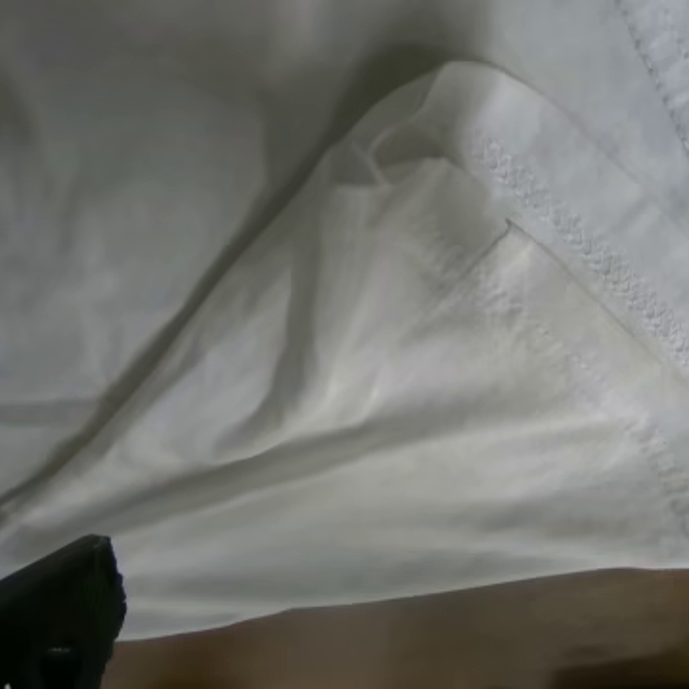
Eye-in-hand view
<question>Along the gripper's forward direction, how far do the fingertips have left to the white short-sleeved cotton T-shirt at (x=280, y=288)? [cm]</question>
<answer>8.9</answer>
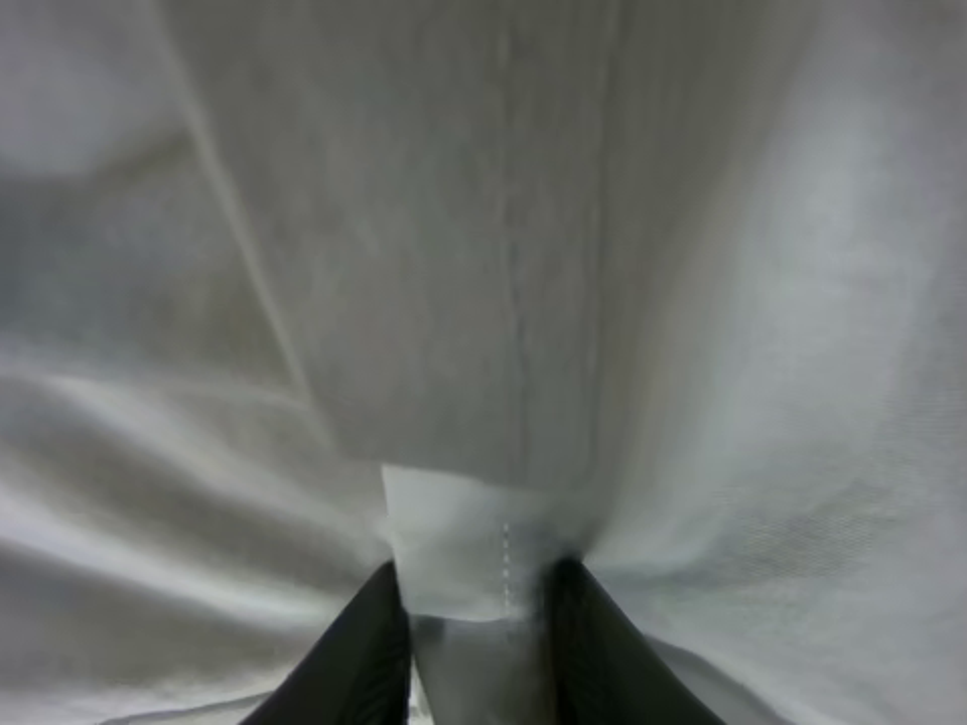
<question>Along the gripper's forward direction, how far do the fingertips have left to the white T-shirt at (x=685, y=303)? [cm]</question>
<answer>1.6</answer>
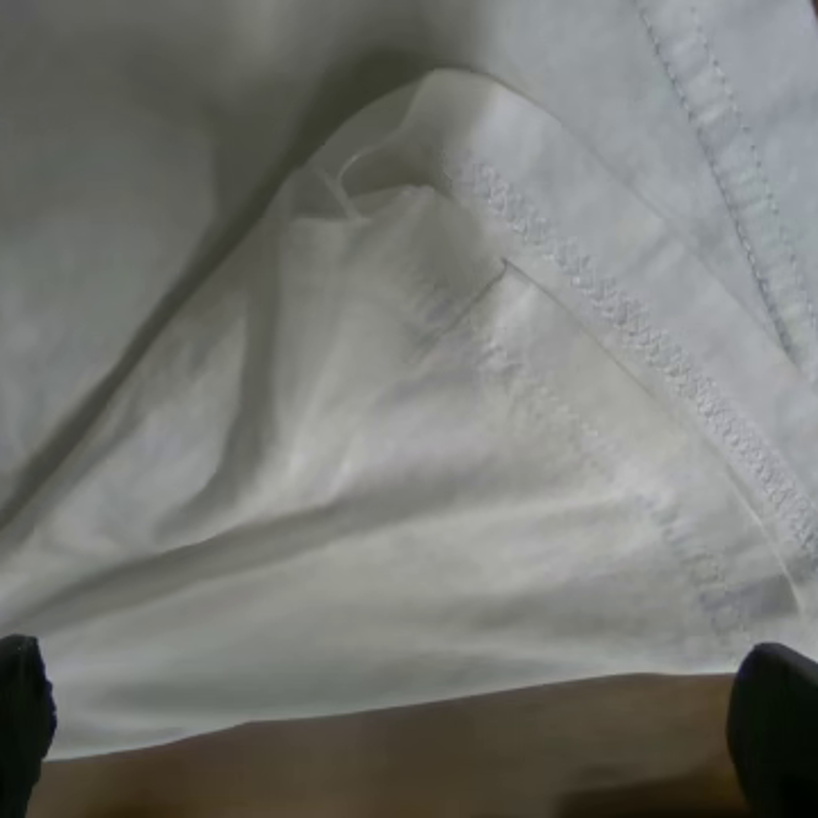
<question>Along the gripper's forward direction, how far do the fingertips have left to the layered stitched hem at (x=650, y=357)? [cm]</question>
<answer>6.4</answer>
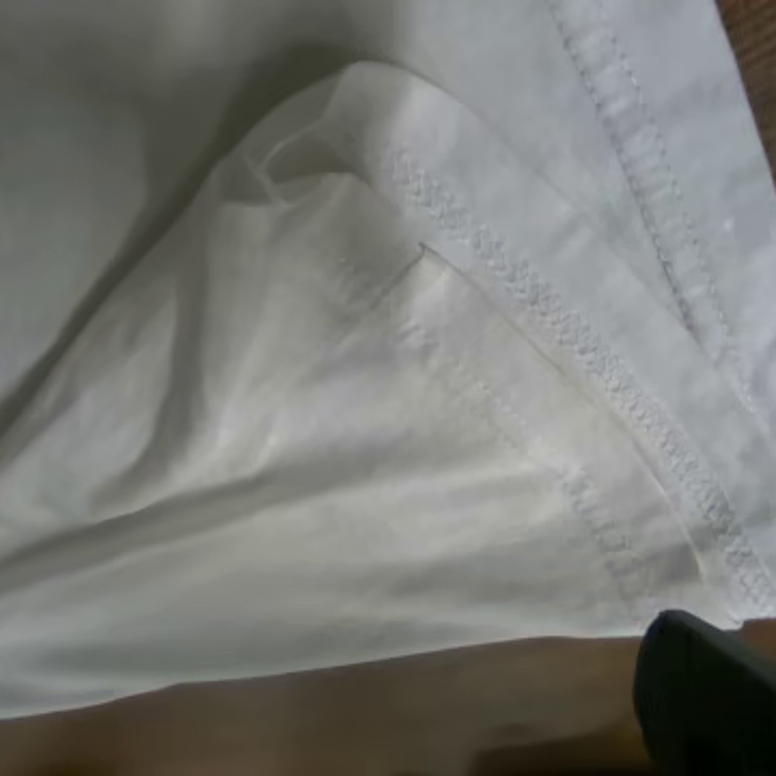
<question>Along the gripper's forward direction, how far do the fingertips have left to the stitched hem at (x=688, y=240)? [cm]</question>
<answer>5.3</answer>
